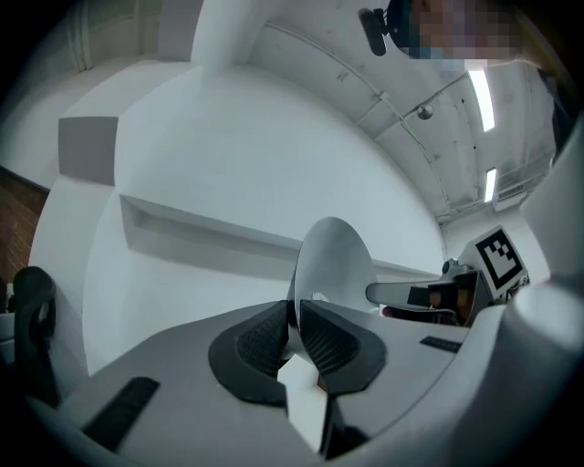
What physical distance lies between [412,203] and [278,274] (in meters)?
2.05

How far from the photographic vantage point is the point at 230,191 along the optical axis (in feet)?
1.39

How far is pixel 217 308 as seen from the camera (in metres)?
0.44

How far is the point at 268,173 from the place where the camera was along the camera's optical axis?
51.7 cm

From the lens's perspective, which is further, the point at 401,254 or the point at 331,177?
the point at 401,254

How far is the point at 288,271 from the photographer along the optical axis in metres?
0.62

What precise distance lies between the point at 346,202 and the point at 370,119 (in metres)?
1.41

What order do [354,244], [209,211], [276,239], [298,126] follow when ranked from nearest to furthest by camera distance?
[354,244] → [209,211] → [276,239] → [298,126]

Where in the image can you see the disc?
(334, 262)

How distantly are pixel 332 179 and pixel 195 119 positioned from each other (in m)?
0.73

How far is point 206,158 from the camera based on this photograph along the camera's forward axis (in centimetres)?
41.0

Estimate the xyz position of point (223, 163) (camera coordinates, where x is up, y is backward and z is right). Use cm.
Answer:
(25.2, -43.6, -25.1)

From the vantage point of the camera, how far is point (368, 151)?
3.826 ft

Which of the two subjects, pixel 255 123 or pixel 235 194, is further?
pixel 255 123

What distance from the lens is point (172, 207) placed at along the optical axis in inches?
12.89

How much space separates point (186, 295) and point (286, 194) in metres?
0.54

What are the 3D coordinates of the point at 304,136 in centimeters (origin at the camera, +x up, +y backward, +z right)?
(57.4, -71.3, 6.9)

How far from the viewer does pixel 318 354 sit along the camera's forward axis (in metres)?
0.08
